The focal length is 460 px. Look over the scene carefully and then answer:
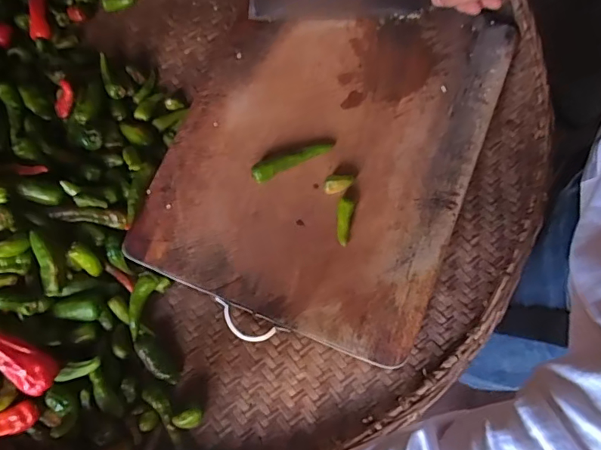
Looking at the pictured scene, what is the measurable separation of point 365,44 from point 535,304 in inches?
13.00

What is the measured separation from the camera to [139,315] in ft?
1.446

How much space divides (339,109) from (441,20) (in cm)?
14.6

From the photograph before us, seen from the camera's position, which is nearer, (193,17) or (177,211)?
(177,211)

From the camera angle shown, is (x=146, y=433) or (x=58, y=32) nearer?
(x=146, y=433)

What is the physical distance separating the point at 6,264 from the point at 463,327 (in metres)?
0.427

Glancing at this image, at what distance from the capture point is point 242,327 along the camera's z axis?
0.458 m

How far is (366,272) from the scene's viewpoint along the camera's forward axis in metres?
0.444

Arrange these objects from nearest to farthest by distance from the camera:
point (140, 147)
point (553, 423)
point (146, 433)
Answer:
1. point (553, 423)
2. point (146, 433)
3. point (140, 147)

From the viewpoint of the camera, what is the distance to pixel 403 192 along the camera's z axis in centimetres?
46.4

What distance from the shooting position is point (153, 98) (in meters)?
0.499

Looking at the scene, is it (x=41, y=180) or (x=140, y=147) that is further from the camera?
(x=140, y=147)

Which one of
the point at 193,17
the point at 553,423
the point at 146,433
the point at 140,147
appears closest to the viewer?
the point at 553,423

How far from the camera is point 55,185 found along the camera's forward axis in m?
0.429

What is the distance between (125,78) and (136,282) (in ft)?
0.737

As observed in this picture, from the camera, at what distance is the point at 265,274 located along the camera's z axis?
1.445 ft

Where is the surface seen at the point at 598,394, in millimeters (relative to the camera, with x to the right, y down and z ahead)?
(98, 56, 158)

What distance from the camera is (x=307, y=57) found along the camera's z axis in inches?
19.64

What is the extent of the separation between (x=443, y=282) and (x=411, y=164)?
12.4 cm

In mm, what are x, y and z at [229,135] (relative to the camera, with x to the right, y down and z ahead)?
(-74, -93, 473)

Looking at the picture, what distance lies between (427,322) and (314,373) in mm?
121

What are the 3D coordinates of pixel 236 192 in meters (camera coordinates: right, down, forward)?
(-0.065, -0.033, 0.463)

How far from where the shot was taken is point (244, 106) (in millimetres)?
480
